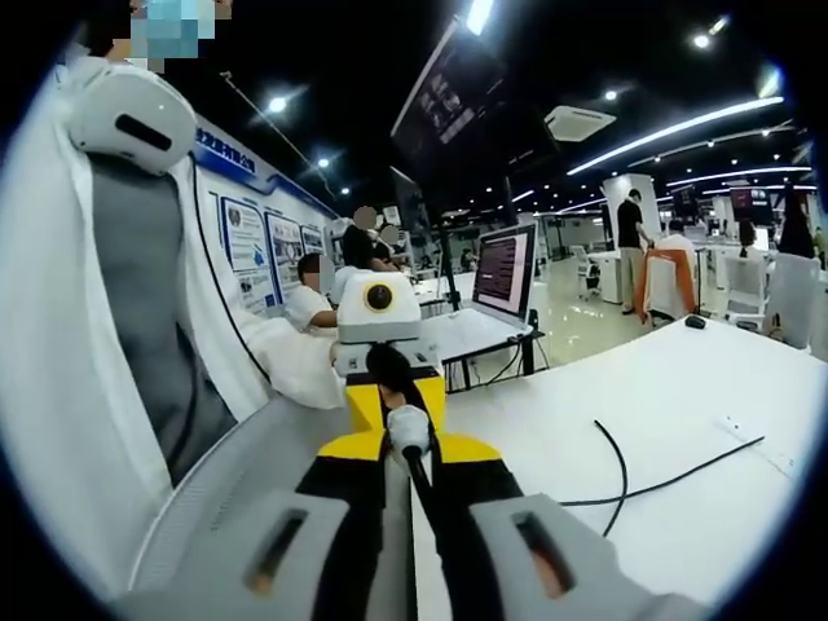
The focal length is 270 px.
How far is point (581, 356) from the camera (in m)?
2.10
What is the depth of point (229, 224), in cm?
167.5
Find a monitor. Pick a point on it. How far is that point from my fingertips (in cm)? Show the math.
Where the fingertips would meet: pixel (423, 436), depth ≈ 12.5 cm
Monitor: pixel (505, 274), depth ≈ 67.2 cm
Forward = object depth - fingertip depth = 67.2 - 12.5 = 54.7 cm
Right of the fingertips ≈ 22.8 cm
Down from the fingertips ≈ -15.7 cm
Distance = sqrt(forward^2 + right^2 + down^2) = sqrt(54.7^2 + 22.8^2 + (-15.7)^2) = 61.3 cm
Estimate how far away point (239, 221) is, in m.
1.82
